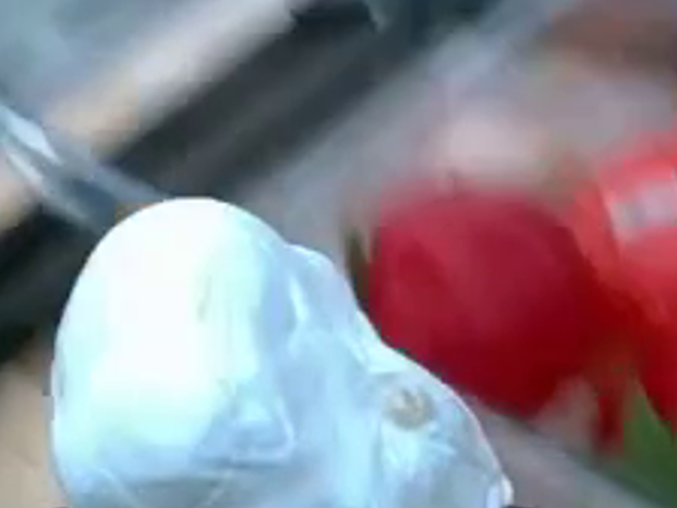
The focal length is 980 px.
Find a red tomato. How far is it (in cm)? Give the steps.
Location: (485, 303)
Endpoints: (381, 216), (592, 362)
Size in the image = √((592 - 381)² + (362 - 216)²) = 257 px
Real size ≈ 6.3 cm
Depth = focal length · real size / size in the image = 980 · 6.3 / 257 = 24.0 cm
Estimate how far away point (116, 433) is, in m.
0.087
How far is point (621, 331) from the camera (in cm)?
24.2
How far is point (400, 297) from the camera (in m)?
0.231
